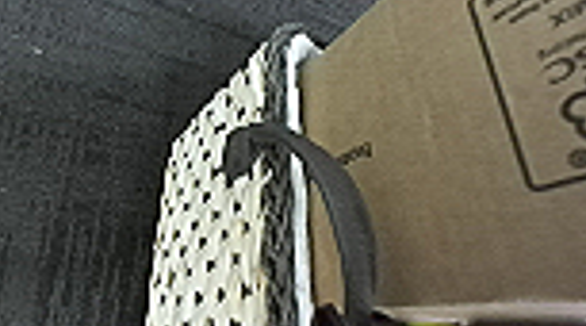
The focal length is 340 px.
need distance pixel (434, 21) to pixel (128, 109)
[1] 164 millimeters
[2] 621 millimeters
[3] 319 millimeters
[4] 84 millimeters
[3] 319 millimeters
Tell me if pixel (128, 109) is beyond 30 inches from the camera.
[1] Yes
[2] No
[2] No
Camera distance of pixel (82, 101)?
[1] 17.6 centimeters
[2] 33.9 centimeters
[2] 33.9 centimeters
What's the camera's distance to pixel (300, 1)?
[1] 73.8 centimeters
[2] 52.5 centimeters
[2] 52.5 centimeters
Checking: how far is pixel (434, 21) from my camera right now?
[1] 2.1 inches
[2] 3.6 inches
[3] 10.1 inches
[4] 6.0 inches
[4] 6.0 inches
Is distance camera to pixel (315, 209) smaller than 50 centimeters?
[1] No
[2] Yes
[2] Yes
